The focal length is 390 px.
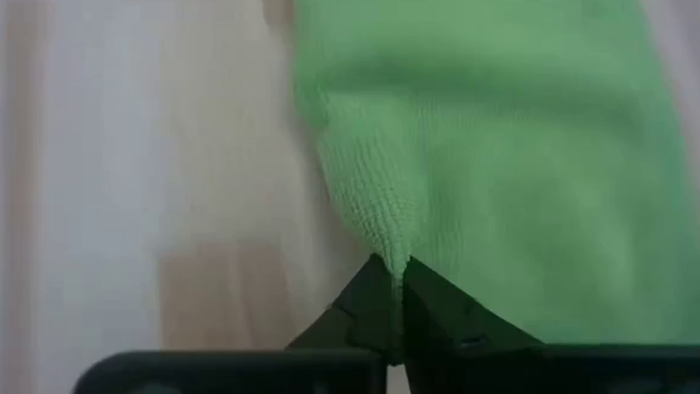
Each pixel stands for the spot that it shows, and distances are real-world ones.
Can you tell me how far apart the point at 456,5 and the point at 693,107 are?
113 millimetres

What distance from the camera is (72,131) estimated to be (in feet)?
0.405

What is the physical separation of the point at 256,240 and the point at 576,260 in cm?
10.5

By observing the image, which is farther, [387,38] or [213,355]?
[387,38]

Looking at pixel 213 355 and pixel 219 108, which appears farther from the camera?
pixel 219 108

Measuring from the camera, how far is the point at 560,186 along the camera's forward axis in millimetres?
132

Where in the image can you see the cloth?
(395, 268)

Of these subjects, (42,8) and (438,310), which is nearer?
(438,310)

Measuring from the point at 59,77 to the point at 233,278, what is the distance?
0.291ft

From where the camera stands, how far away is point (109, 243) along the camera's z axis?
0.382ft

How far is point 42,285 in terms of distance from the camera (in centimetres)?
11.1

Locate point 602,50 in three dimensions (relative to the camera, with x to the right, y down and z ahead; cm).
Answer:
(9.9, -5.7, 15.0)

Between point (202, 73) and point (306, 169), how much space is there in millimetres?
50

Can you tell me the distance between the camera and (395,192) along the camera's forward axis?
0.113 meters

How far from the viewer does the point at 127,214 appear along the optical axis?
0.392 feet

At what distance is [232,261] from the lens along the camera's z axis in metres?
0.120

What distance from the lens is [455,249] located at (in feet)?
0.400

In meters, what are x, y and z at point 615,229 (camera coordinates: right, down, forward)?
(0.092, 0.011, 0.132)
